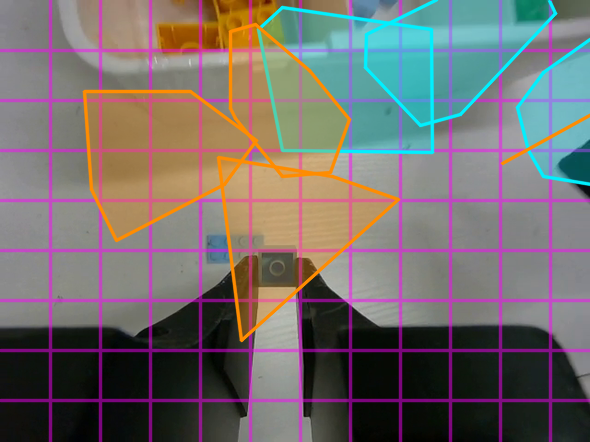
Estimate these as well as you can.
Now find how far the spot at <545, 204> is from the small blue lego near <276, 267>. Approx. 23.0 cm
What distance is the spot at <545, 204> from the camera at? Approx. 26.5 cm
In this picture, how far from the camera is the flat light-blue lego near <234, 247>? Approx. 20.5 cm
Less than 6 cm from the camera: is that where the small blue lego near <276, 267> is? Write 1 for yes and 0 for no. 0
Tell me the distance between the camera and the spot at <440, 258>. Approx. 24.2 cm
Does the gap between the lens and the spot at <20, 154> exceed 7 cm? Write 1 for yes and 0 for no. 1
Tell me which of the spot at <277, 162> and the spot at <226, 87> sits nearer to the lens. The spot at <226, 87>
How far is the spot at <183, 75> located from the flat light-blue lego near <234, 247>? Approx. 10.6 cm
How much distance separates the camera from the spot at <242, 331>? Approx. 9.2 cm
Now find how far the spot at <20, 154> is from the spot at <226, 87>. Approx. 11.9 cm
